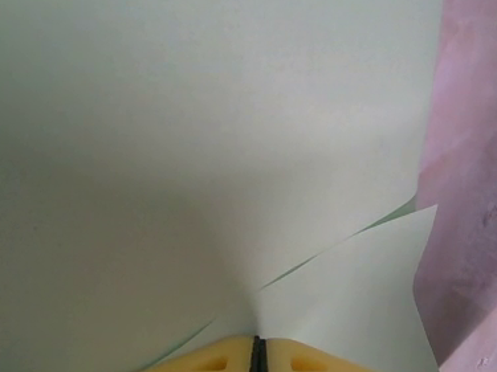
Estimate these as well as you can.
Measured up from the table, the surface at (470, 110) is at 0mm.
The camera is 57mm above the table.
